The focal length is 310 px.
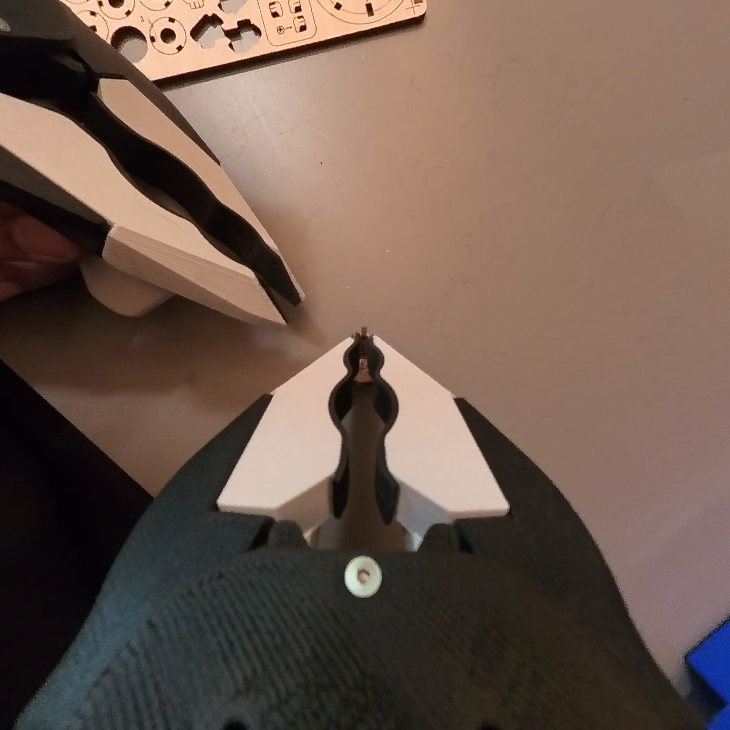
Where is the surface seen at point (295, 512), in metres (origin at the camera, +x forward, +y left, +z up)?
(0.065, 0.015, -0.031)

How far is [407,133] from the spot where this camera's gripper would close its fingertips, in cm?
11.2

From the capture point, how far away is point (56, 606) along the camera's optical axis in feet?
0.468

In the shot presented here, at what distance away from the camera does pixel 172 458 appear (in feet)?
0.559

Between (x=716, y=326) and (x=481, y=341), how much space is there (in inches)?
5.36

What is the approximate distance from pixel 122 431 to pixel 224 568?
161mm

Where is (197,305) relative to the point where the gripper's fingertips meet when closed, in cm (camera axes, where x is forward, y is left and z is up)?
(1.3, 9.1, 1.8)

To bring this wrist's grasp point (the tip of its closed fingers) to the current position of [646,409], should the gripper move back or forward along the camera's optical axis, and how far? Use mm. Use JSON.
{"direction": "forward", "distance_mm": 25}

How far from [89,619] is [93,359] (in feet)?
0.533

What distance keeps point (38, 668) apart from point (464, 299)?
0.260 metres

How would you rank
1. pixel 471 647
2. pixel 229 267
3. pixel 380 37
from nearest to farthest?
pixel 471 647 < pixel 229 267 < pixel 380 37

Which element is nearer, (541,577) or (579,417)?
(541,577)

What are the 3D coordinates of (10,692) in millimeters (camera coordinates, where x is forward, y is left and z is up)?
(123, 143, -132)

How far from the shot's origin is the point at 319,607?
46 mm

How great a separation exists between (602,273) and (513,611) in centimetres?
19.0

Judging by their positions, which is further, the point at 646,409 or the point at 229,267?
the point at 646,409

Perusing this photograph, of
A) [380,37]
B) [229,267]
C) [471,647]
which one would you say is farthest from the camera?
[380,37]

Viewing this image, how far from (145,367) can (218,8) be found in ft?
0.612

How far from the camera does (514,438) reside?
176 mm

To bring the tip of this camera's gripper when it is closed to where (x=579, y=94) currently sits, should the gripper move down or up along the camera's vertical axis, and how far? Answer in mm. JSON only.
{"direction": "up", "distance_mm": 131}

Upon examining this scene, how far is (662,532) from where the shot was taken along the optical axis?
18.2 cm

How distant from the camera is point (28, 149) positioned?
0.267 feet

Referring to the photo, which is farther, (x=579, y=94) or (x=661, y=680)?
(x=579, y=94)

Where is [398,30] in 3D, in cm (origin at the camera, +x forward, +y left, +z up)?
(16.0, -1.8, 17.5)

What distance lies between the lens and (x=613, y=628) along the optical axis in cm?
4.8

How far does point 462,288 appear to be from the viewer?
0.170 m

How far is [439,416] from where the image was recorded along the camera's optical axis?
8.7 centimetres
